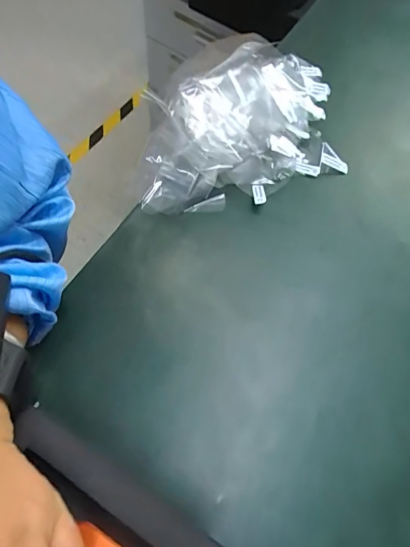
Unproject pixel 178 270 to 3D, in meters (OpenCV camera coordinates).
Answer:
(-0.023, -0.003, 0.350)

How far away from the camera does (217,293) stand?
33.9 centimetres

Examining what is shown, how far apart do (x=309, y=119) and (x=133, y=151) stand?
115.6cm

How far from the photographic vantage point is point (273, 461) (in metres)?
0.273

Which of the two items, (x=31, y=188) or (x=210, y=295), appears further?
(x=210, y=295)

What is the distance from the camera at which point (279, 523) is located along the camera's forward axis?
0.825ft

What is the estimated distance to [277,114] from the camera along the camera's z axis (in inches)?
14.60

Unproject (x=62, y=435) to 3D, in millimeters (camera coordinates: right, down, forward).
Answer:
(-88, 101, 252)

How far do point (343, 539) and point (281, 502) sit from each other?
42 millimetres

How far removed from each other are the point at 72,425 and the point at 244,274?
17.6 cm

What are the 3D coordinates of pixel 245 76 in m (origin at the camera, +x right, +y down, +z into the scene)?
(0.039, -0.190, 0.392)

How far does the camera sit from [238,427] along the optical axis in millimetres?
283

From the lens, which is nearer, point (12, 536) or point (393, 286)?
point (12, 536)

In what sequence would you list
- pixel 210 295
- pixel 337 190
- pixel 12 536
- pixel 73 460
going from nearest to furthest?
pixel 12 536 < pixel 73 460 < pixel 210 295 < pixel 337 190

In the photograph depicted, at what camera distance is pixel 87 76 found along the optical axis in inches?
62.13

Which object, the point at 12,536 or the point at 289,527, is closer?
the point at 12,536

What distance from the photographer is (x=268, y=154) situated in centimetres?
37.0

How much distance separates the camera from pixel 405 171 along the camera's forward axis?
421mm

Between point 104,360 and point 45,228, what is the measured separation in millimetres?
109

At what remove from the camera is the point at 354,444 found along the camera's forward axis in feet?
0.924

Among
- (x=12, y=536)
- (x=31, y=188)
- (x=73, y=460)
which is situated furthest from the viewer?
(x=31, y=188)

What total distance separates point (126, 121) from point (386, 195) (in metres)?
1.195

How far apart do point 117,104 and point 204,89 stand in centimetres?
113.6
